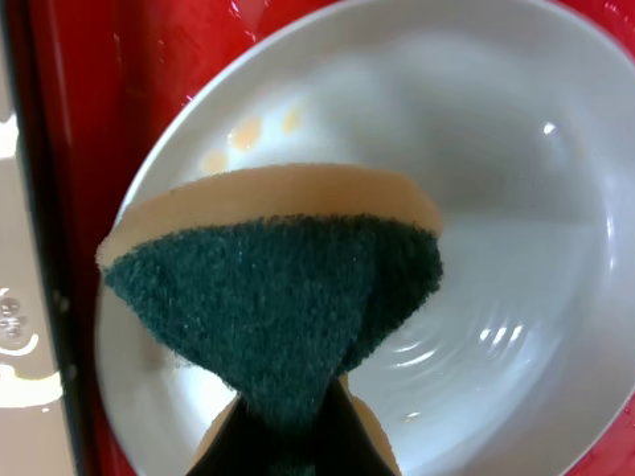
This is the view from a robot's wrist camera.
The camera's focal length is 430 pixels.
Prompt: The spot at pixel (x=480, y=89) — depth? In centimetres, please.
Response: 13.3cm

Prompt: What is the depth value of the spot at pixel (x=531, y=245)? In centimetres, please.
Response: 15.6cm

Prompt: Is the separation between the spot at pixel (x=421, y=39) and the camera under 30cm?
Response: yep

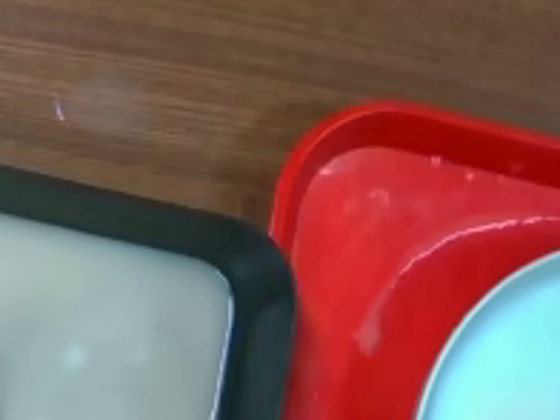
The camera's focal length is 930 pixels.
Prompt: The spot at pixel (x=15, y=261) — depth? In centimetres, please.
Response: 31.4cm

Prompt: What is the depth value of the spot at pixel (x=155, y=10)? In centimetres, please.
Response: 35.8cm

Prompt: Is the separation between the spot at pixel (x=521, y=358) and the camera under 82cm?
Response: yep

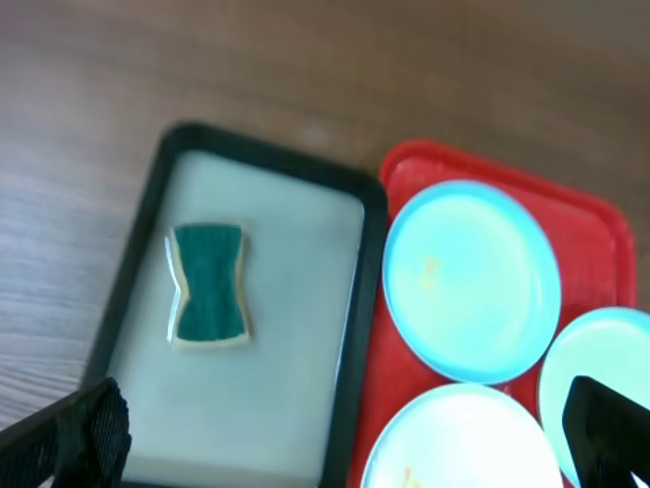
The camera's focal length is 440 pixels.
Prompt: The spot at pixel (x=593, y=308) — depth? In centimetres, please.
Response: 44.3cm

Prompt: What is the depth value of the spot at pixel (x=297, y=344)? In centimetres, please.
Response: 35.7cm

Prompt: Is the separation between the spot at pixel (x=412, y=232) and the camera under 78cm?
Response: yep

